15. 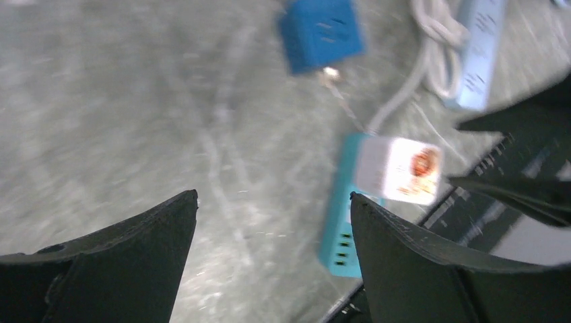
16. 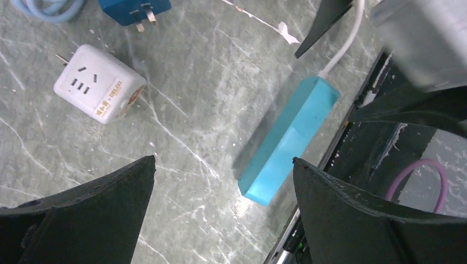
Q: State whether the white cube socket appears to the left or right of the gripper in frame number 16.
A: left
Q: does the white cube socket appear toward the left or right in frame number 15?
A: right
